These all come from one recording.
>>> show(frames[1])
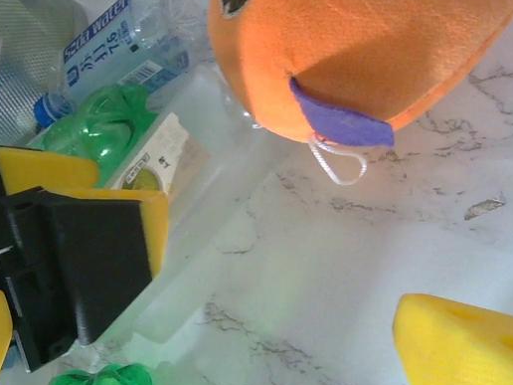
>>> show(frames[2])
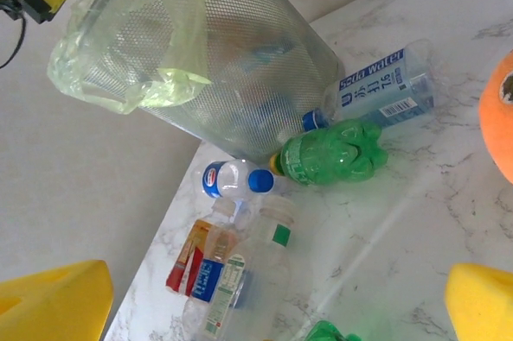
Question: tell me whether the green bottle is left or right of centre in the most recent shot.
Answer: Right

